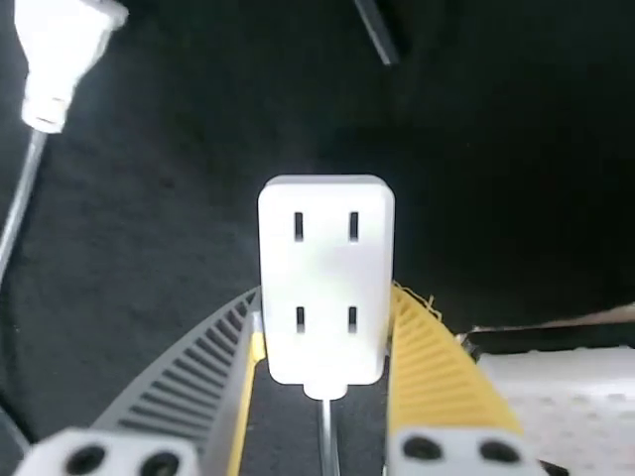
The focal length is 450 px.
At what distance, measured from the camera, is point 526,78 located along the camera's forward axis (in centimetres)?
12.0

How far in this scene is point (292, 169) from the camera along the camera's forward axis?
5.24 inches

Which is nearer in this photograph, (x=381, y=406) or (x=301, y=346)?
(x=301, y=346)

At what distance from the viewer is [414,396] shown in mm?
88

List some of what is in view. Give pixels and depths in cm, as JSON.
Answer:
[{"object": "white outlet socket block", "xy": [326, 279], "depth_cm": 10.7}]

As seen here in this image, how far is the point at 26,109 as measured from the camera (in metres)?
0.12

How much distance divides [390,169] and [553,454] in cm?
10.7

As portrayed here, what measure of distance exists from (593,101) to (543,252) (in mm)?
45

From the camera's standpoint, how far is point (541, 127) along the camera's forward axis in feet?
0.41

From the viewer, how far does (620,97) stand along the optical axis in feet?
0.40

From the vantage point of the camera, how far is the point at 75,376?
17.0cm

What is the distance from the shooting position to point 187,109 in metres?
0.13

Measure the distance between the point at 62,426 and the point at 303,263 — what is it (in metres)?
0.14

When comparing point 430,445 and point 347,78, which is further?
point 347,78

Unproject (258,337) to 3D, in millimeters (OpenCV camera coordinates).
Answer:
(-12, 26, 111)

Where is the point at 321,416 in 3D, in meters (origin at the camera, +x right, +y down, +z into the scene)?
(0.006, 0.069, 0.170)

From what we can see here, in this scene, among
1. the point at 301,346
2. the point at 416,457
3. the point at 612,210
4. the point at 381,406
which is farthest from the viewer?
the point at 381,406
